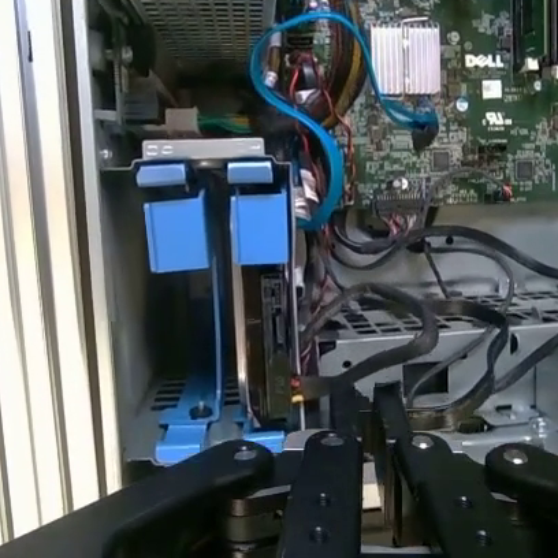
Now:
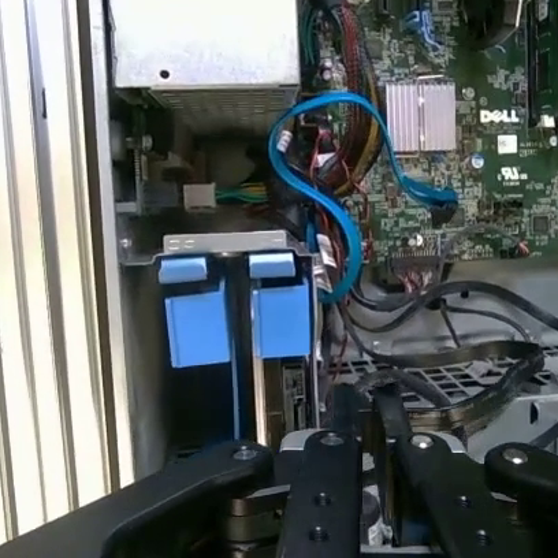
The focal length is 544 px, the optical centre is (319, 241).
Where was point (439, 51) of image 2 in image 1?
out of view
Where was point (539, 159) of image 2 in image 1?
[523, 104]
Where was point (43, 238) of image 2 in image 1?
[29, 179]
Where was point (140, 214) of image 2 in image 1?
[120, 126]
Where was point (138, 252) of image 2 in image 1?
[119, 162]
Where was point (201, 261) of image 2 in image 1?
[180, 167]
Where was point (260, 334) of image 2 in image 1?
[238, 241]
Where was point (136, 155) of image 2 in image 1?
[115, 65]
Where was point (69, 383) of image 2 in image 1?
[56, 324]
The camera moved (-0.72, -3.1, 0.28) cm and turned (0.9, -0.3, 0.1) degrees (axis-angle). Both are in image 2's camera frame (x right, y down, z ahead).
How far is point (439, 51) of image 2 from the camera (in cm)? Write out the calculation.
Match in image 1: out of view, so can't triangulate
Depth ≈ 33.9 cm
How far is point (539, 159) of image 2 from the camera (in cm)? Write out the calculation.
Match in image 1: (523, 104)
Lens distortion: small
Corrected for the turn = (523, 104) rotated by (-0.9, 0.3, -0.1) degrees = (525, 112)
Disparity in y = 112 − 159 = -47 px
Pixels from centre = 112 − 241 = -129 px
Depth = (focal length × move down − pixels from centre × move ahead) ÷ disparity = (544 × (-3.1) − (-129) × 0.28) ÷ (-47) = (-1686.4 − (-36.12)) ÷ (-47) = -1650.28 ÷ (-47) = 35.1 cm
